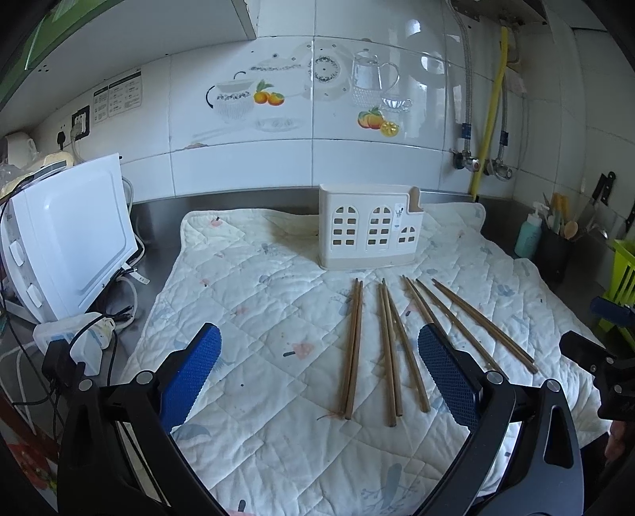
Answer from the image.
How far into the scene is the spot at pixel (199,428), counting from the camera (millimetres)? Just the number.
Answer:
173
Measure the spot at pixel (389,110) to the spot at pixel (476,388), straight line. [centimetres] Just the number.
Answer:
56.8
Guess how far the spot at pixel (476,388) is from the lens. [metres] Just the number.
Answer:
0.058
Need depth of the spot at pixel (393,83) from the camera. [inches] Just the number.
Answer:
17.3
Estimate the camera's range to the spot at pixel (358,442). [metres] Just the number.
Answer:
0.174
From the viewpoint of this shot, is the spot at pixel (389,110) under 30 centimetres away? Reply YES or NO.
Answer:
NO
